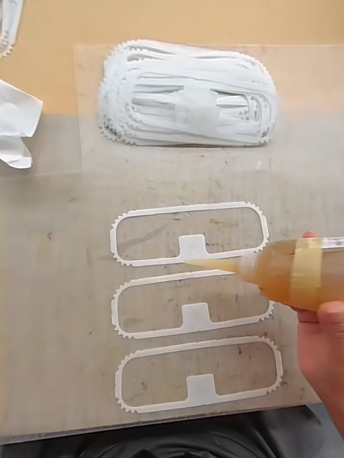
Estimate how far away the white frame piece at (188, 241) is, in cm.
32.2
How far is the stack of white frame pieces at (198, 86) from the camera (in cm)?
32.8
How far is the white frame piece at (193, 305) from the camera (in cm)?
31.5
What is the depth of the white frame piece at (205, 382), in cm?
30.5
